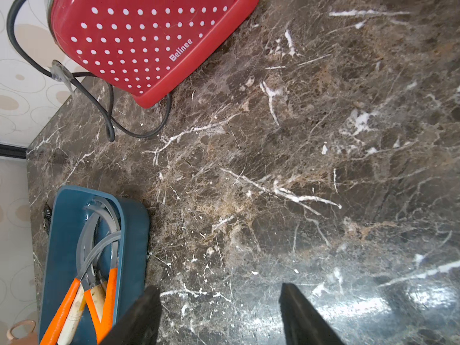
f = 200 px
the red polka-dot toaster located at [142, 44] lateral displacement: 4.5 inches left
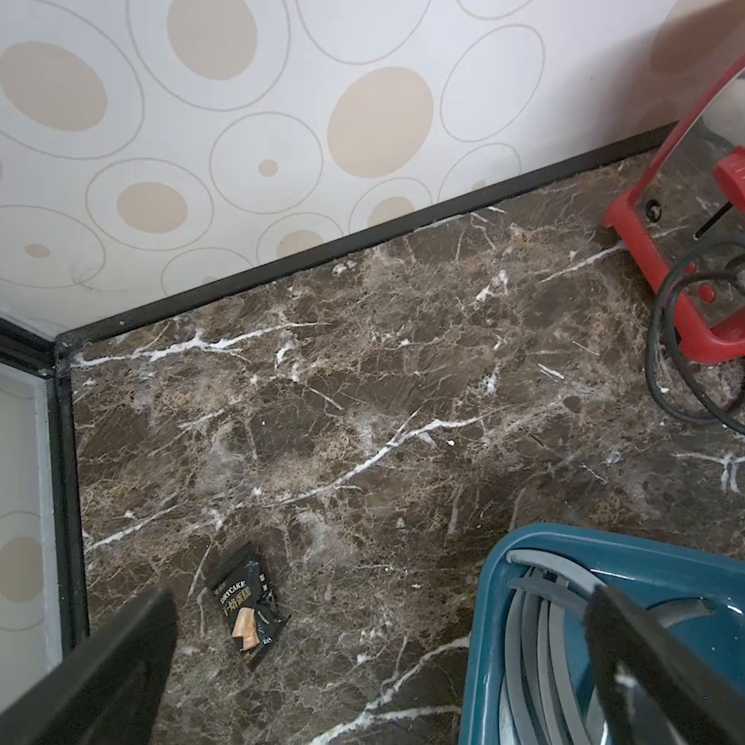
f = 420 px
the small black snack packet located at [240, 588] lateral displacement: 4.7 inches left
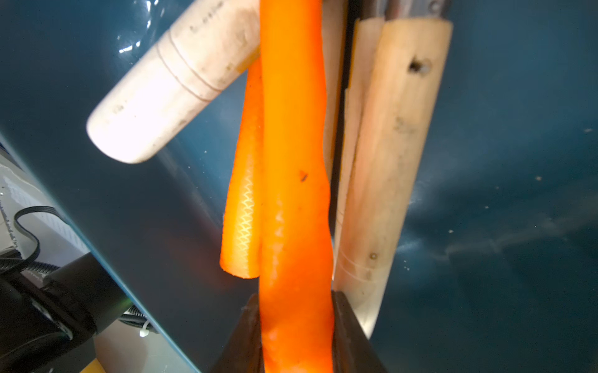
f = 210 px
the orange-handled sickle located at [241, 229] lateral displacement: 1.5 inches left
